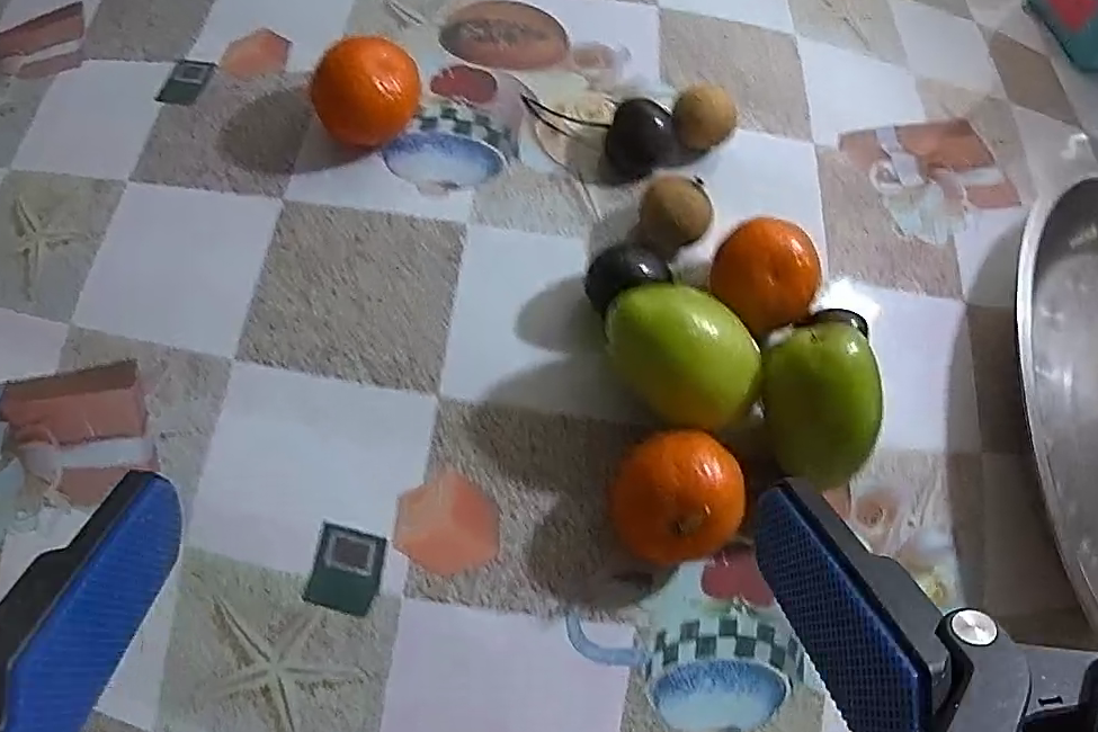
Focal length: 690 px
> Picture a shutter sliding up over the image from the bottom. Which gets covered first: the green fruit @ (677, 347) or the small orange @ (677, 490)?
the small orange
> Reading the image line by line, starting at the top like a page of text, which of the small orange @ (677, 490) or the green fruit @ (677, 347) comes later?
the small orange
